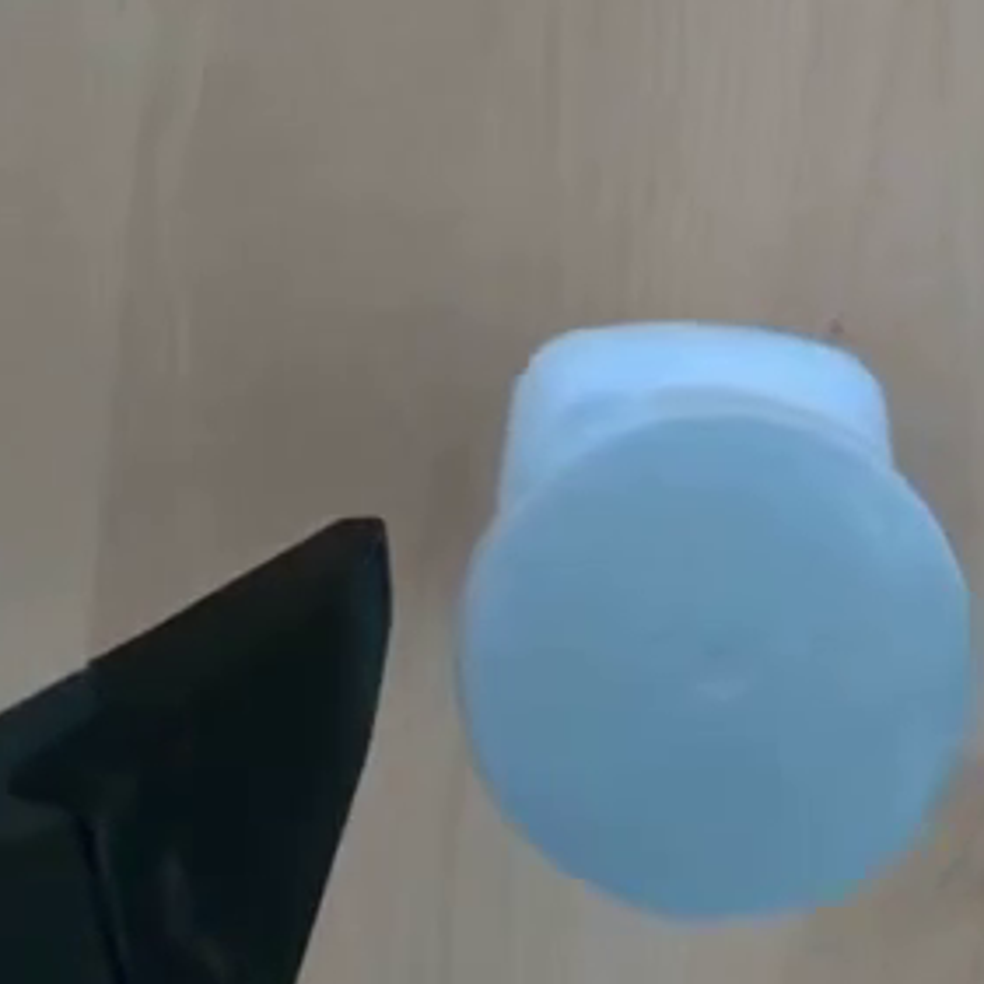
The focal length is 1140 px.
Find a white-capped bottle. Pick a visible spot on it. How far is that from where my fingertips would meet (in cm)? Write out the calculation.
Where the fingertips would meet: at (754, 579), depth ≈ 10.9 cm
White-capped bottle: at (712, 660), depth ≈ 8.3 cm
Forward = object depth - fingertip depth = 8.3 - 10.9 = -2.6 cm
Right of the fingertips ≈ -0.6 cm
Down from the fingertips ≈ 0.1 cm
Distance = √(forward² + right² + down²) = √((-2.6)² + (-0.6)² + 0.1²) = 2.7 cm
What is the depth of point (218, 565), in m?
0.165
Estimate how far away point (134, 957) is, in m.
0.064
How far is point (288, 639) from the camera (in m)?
0.082
